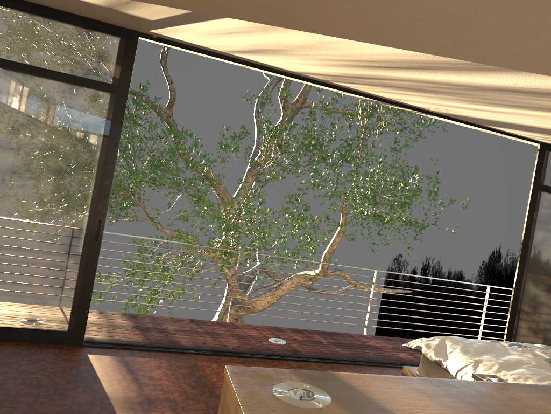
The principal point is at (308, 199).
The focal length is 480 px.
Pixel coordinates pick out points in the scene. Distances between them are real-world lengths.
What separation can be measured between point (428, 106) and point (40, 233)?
3.30 metres

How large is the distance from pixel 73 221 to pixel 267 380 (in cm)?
301

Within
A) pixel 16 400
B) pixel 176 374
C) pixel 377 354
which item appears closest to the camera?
pixel 16 400

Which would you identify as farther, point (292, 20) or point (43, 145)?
point (43, 145)

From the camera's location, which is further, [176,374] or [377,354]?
[377,354]

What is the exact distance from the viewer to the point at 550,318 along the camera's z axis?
517 centimetres

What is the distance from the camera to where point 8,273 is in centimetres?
353

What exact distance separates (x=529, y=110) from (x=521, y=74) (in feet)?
3.48

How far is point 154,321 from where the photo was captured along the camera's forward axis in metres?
4.65

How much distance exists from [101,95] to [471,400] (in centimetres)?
340

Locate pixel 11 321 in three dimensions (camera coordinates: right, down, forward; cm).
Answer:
(-222, 91, 355)

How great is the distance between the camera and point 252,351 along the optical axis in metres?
4.28

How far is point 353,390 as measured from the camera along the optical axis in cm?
121

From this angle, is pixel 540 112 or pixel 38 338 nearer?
pixel 540 112

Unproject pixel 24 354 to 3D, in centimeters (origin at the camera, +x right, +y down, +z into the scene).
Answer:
(-202, 109, 337)

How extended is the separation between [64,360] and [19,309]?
1.85 feet

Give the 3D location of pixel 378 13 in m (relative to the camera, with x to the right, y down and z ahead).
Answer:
(0.27, -0.71, 1.82)

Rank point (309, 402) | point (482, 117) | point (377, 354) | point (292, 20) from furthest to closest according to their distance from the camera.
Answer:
point (377, 354) > point (482, 117) > point (292, 20) > point (309, 402)

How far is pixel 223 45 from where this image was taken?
10.9 ft

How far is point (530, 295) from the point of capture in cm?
507

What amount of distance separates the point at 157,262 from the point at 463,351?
590 centimetres

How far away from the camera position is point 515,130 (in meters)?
4.46

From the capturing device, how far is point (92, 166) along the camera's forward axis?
12.0ft
